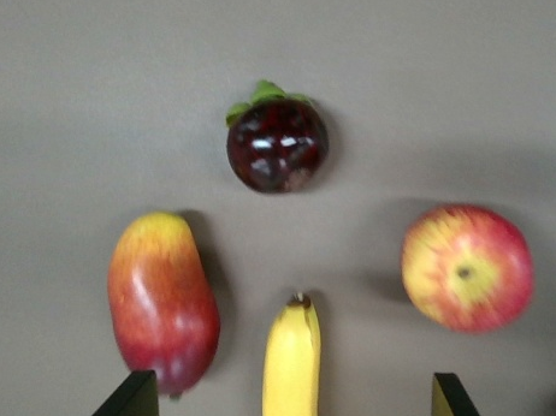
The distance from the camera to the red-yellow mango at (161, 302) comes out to 28.8 cm.
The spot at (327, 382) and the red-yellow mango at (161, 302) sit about 13.1 cm from each other.
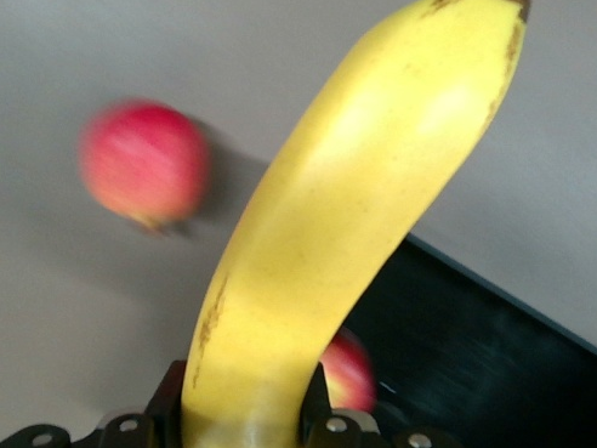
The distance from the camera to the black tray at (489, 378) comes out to 39.1 cm.
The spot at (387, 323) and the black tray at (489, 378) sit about 9.9 cm from each other.
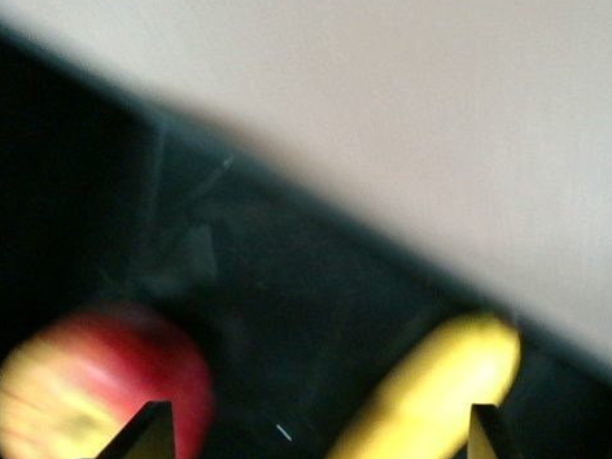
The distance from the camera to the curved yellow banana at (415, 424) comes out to 19.2 cm.
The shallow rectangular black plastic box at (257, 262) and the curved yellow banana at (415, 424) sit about 10.2 cm from each other.
